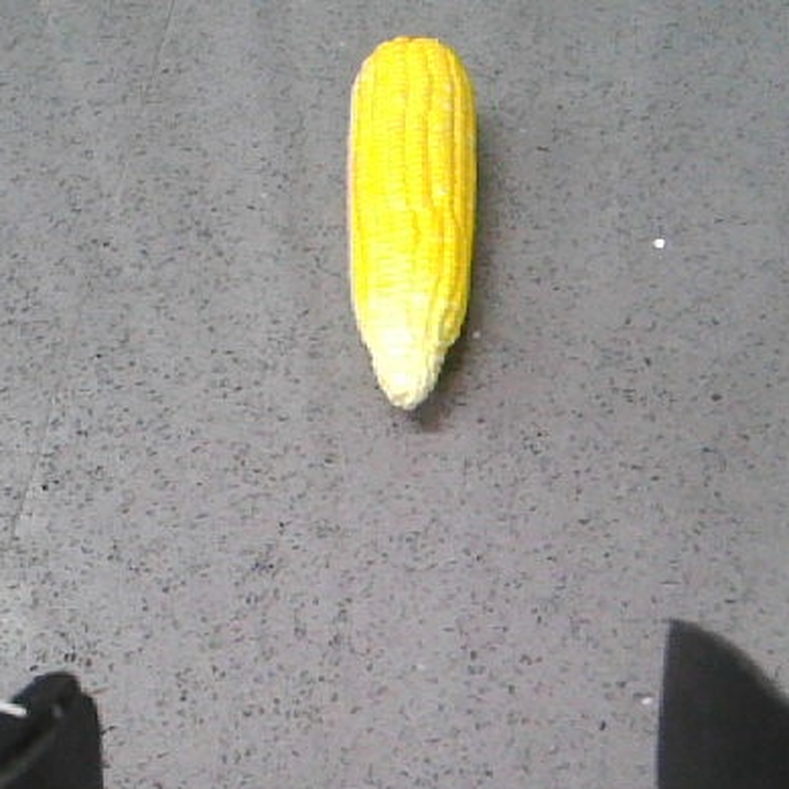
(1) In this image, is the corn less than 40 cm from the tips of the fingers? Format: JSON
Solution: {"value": true}
